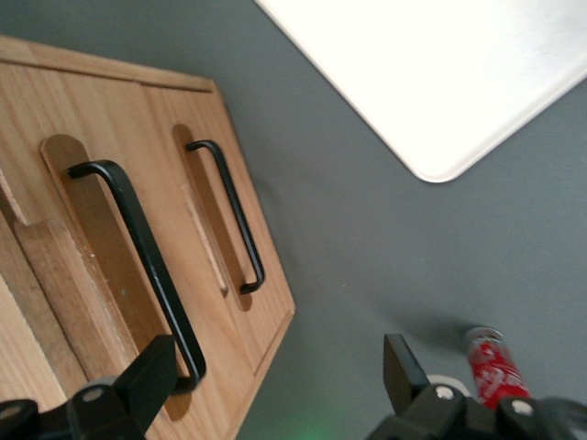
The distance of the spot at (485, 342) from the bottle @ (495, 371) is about 6 cm.
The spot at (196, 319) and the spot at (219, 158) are 16 cm apart.
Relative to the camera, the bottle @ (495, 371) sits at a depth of 40 cm.
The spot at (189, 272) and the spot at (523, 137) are 39 cm apart.
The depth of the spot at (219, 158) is 36 cm.
